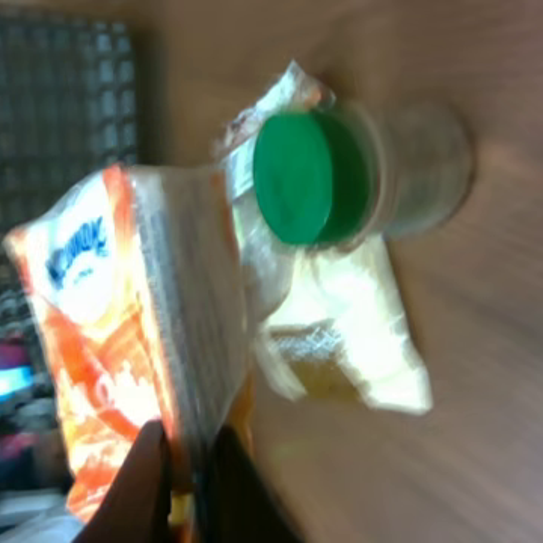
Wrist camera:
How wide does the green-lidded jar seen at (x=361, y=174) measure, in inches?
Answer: About 2.1 in, judging by the image.
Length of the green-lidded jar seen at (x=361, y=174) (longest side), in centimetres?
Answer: Looks like 10.3 cm.
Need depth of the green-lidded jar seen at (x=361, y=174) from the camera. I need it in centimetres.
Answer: 20.5 cm, roughly.
